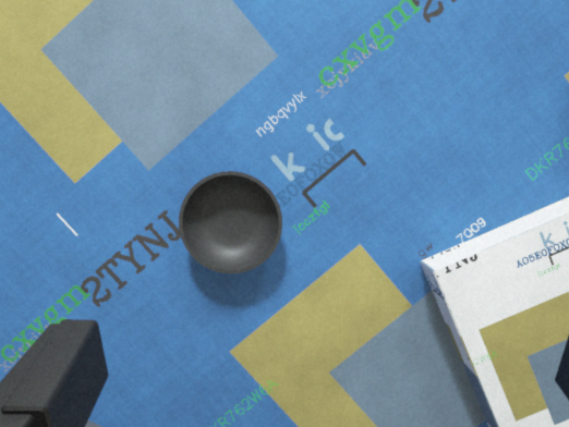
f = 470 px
Estimate the distance between the camera and the bowl at (230, 222). In centimeters, please. Round it. Answer in a sentence.
From where the picture was taken, the bowl at (230, 222) is about 40 cm away.
How far is the point at (280, 146) from where the picture was taken in centimeters? Round it. Answer in a sentence.
By my estimate, the point at (280, 146) is 39 cm from the camera.
The bowl at (230, 222) is how far from the point at (280, 146) in centimeters? Round it. Answer in a sentence.
The distance from the point at (280, 146) to the bowl at (230, 222) is 8 cm.
I want to know how far the point at (451, 32) is from the camera. In centimeters, please. Round it. Answer in a sentence.
The point at (451, 32) sits 39 cm from the camera.
Distance from the book at (528, 320) to the point at (446, 120) in centimeters? Round it. Answer in a sentence.
The vector from the point at (446, 120) to the book at (528, 320) has a length of 17 cm.
Need depth of the book at (528, 320) from the camera. In centimeters, please. Round it. Answer in a sentence.
The z-distance from the camera to the book at (528, 320) is 39 cm.
what's the real distance the point at (451, 32) to the point at (107, 287)
In centimeters, please. Round it. Answer in a sentence.
Going straight from the point at (451, 32) to the point at (107, 287) covers 36 cm.
Need depth of the point at (446, 120) from the camera. In centimeters, please. Round it. Answer in a sentence.
The z-distance from the camera to the point at (446, 120) is 40 cm.
